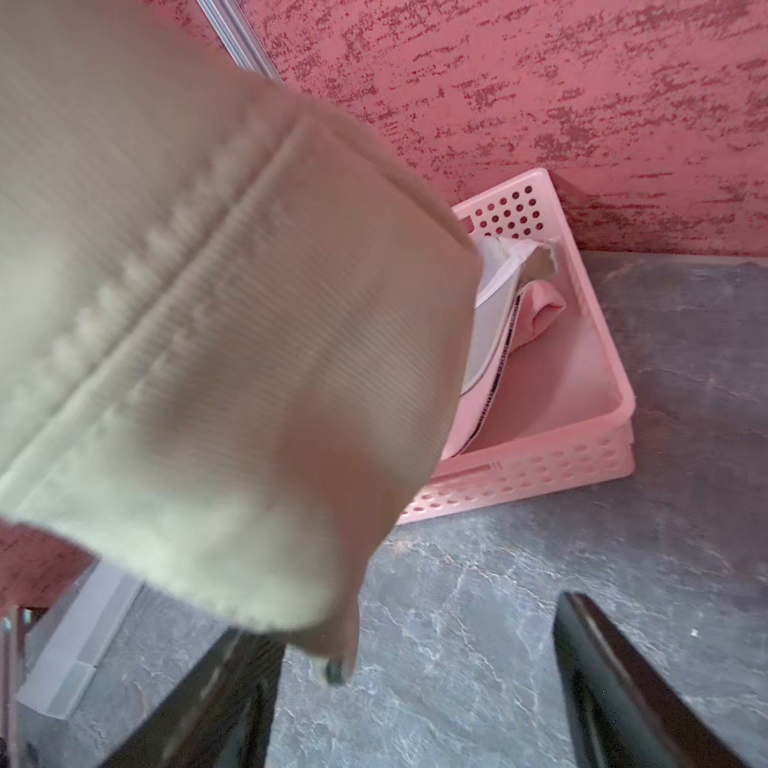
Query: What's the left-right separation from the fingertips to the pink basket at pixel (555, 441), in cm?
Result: 8.5 right
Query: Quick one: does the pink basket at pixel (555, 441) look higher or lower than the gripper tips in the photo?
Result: higher
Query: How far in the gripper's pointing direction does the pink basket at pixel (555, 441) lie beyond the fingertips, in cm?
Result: 15.7
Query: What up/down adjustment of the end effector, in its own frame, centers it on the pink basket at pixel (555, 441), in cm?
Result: 6.3 down
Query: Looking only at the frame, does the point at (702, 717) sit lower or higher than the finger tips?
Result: lower
